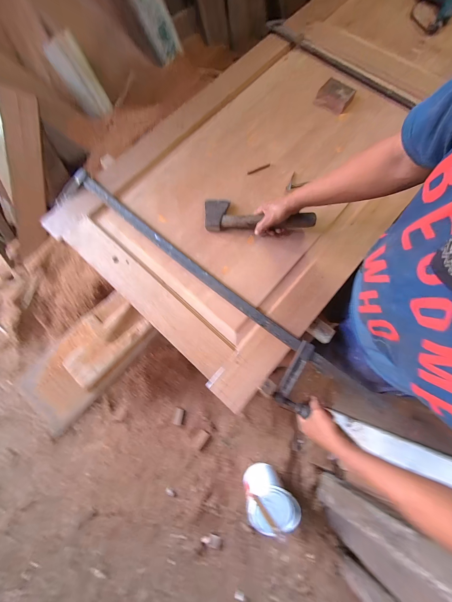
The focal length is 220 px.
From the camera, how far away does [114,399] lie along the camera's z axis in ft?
4.01

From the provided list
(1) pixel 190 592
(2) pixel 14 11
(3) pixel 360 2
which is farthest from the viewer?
(1) pixel 190 592

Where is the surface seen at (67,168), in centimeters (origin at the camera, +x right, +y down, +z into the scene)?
(-70.2, -58.6, 99.2)

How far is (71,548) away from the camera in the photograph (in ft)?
3.63

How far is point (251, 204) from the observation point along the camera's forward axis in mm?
690

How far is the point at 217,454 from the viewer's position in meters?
1.19

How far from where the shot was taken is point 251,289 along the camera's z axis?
0.65m

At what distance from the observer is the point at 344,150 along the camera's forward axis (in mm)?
735

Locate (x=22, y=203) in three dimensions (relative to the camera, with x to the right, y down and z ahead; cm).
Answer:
(-88.8, -42.6, 98.2)

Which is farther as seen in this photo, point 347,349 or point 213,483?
point 213,483

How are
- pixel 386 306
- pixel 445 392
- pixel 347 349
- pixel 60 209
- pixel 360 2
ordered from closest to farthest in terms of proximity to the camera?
pixel 445 392, pixel 386 306, pixel 347 349, pixel 60 209, pixel 360 2

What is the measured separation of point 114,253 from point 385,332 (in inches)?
27.14

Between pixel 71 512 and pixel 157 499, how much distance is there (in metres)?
0.43

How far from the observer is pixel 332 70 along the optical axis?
2.669 ft

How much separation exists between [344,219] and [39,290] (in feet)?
4.05

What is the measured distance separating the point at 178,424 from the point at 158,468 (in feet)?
0.79

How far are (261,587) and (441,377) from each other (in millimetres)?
1557

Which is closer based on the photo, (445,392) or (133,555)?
(445,392)

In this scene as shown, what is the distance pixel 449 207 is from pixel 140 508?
1605 millimetres

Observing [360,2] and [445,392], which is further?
[360,2]

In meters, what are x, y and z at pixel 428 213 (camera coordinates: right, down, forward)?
(0.224, -0.097, 0.249)

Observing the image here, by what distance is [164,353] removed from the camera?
3.847ft

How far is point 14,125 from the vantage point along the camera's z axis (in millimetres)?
823
